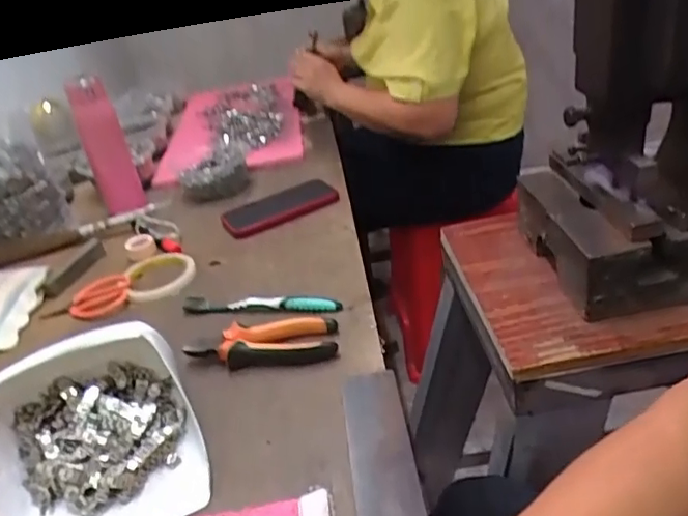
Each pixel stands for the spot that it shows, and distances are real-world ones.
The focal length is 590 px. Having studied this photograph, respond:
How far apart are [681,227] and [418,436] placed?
0.636 metres

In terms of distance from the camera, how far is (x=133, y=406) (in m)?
0.509

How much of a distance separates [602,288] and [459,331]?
1.107 feet

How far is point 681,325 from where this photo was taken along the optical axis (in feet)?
1.923

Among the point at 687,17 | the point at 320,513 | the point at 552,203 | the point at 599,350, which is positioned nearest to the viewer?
the point at 320,513

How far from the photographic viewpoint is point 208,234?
2.718 ft

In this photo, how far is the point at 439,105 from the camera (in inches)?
46.91

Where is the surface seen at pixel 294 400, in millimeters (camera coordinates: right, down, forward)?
(-44, 128, 534)

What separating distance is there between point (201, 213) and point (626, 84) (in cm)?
60.0

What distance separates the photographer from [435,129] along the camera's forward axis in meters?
1.204

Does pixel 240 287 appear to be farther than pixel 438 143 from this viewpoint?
No

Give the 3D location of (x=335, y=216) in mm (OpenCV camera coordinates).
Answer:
(-12, -58, 817)

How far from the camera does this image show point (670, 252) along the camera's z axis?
585 mm

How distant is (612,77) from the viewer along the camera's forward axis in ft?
1.938

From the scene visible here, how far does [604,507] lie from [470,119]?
39.26 inches

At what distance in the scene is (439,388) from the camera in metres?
1.012

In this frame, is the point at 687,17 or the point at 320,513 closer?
the point at 320,513

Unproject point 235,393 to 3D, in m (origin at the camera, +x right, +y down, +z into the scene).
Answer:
(-0.102, 0.127, 0.558)

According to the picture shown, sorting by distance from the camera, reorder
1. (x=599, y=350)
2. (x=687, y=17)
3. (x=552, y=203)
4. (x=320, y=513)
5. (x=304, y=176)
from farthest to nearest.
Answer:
(x=304, y=176) → (x=552, y=203) → (x=599, y=350) → (x=687, y=17) → (x=320, y=513)

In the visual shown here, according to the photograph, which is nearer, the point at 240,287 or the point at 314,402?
the point at 314,402

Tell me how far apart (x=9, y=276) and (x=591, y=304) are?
2.308 feet

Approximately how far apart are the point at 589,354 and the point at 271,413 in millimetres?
311

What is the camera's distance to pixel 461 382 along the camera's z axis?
100.3cm
